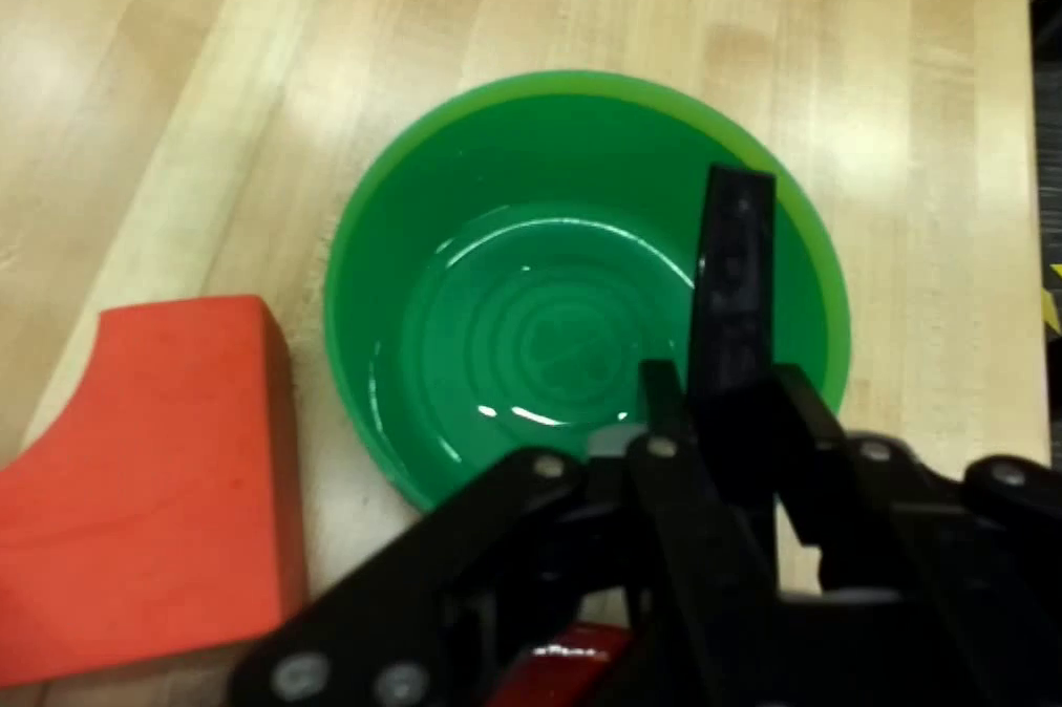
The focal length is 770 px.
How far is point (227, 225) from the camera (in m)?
0.23
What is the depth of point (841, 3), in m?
0.29
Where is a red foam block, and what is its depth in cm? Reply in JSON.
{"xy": [109, 558], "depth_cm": 15.8}
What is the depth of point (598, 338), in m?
0.22
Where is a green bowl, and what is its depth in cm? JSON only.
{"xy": [510, 273], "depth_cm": 22.2}
